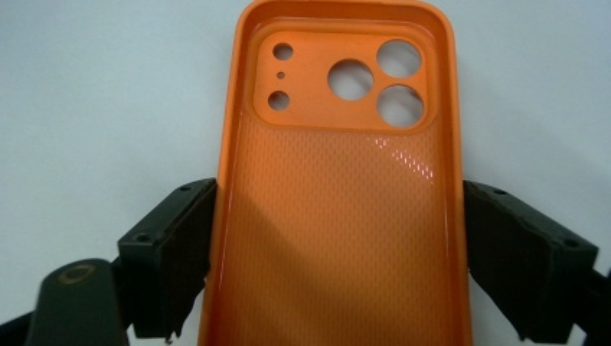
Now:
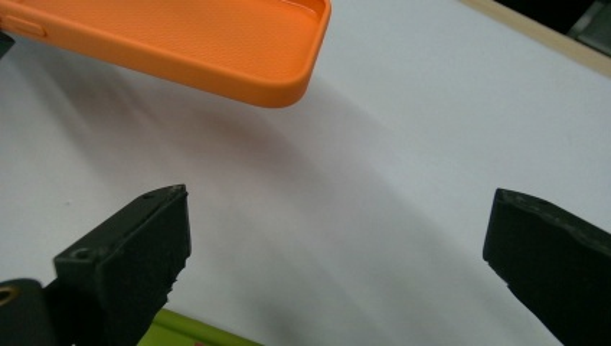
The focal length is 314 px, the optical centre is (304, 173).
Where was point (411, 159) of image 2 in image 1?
hidden
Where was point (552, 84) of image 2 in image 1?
out of view
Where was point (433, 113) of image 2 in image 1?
[555, 100]
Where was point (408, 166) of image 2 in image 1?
hidden
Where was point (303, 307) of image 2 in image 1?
out of view
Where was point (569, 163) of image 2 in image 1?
out of view
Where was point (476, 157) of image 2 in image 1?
out of view
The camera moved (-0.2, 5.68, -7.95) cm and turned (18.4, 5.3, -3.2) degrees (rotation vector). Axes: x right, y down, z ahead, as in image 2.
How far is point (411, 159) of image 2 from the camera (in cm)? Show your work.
Match in image 1: hidden, so can't triangulate
Estimated depth ~ 18.2 cm
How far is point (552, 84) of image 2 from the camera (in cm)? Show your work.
Match in image 1: out of view, so can't triangulate
Estimated depth ~ 23.3 cm
